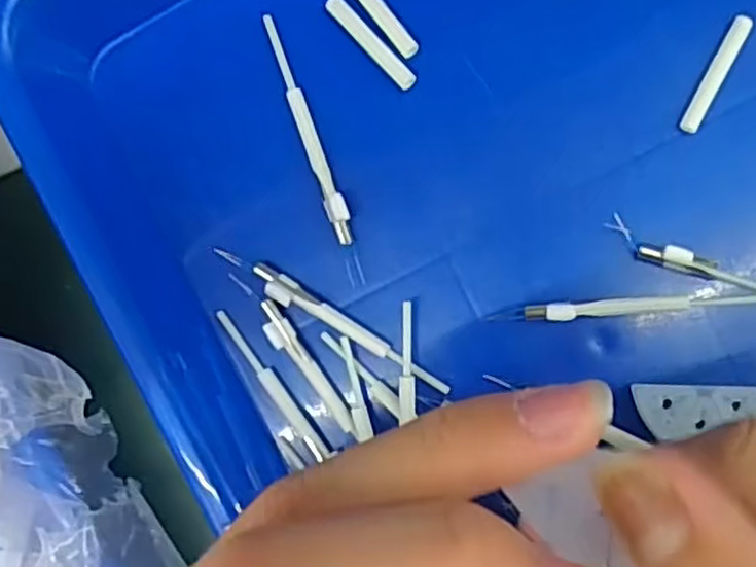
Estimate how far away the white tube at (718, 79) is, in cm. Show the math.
Edge pixels: (748, 15), (684, 133)
Physical size ≈ 3.8 cm
Apparent size = √((748 − 684)² + (133 − 15)²) = 134 px
Focal length ≈ 750 px
Distance = focal length × physical size / apparent size = 750 × 3.8 / 134 = 21.3 cm
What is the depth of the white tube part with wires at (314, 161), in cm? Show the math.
Edge pixels: (268, 14), (364, 285)
Physical size ≈ 8.6 cm
Apparent size = √((364 − 268)² + (285 − 14)²) = 288 px
Distance = focal length × physical size / apparent size = 750 × 8.6 / 288 = 22.4 cm
